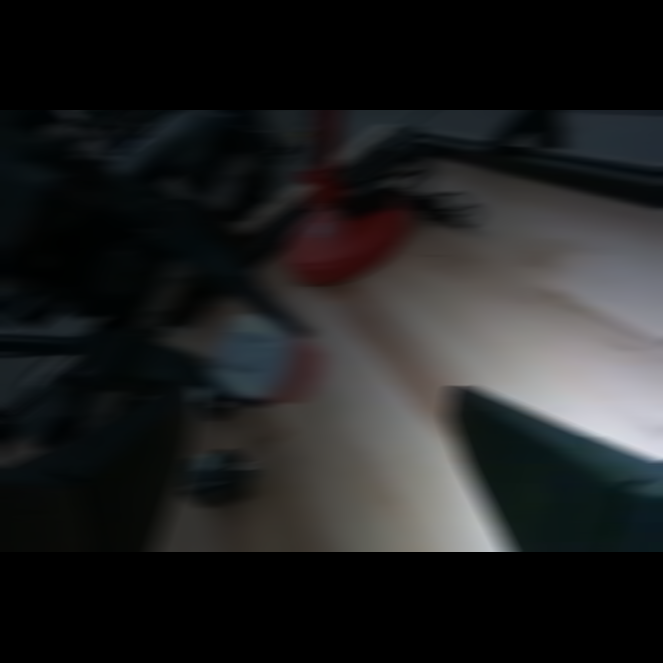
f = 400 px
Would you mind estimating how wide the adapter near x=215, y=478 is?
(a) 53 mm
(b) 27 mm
(a)
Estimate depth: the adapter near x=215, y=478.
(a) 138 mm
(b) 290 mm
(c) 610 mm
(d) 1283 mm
(b)
